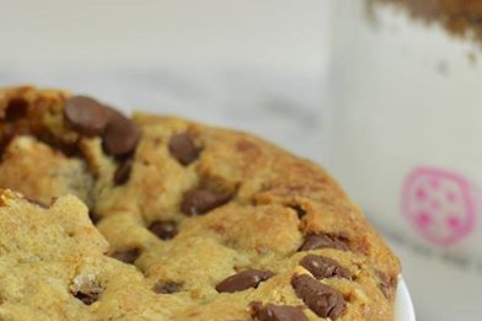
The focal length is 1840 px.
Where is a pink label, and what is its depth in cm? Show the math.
Position in the image: (439, 204)
Edges: (410, 172), (467, 234)
Apparent size = √((467 − 410)² + (234 − 172)²) = 84 px
True size ≈ 1.8 cm
Distance = focal length × true size / apparent size = 1840 × 1.8 / 84 = 39.4 cm
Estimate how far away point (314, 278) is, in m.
0.31
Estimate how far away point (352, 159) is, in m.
0.41
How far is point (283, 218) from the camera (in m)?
0.33
